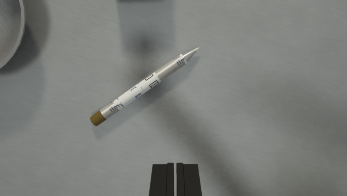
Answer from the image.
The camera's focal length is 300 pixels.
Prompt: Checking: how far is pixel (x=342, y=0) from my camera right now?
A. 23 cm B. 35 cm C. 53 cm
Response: B

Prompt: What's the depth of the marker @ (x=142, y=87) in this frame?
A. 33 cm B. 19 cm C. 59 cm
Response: A

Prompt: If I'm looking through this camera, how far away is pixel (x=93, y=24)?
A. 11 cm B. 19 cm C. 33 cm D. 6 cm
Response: C

